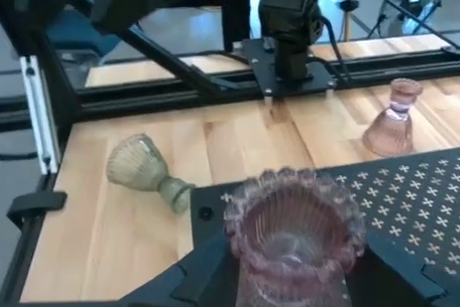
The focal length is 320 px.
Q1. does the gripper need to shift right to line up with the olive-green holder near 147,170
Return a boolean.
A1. False

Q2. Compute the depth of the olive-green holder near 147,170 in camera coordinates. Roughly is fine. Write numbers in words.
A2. Thirty-seven centimetres.

